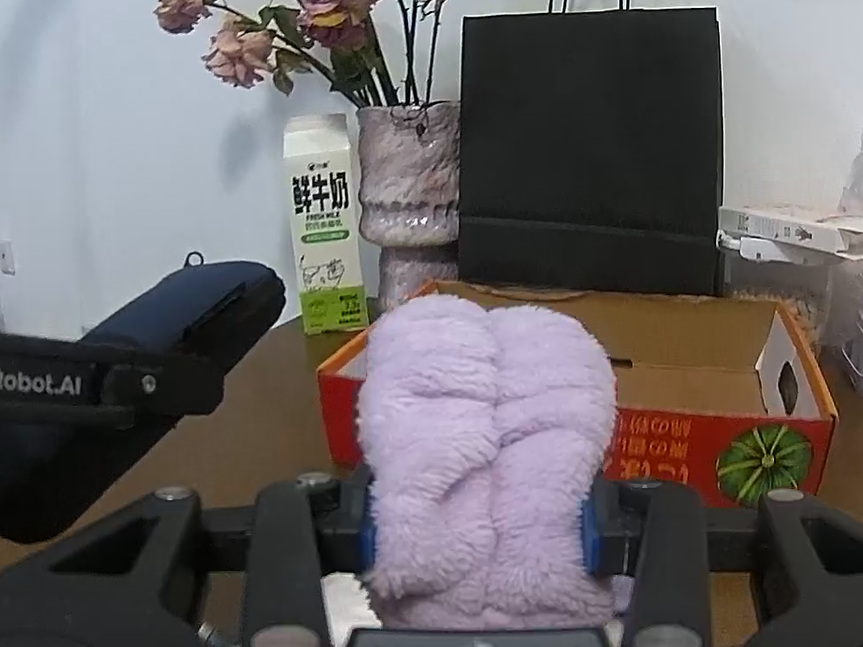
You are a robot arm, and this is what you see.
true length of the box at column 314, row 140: 23.6 cm.
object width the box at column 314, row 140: 7.0 cm.
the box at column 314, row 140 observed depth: 65.6 cm.
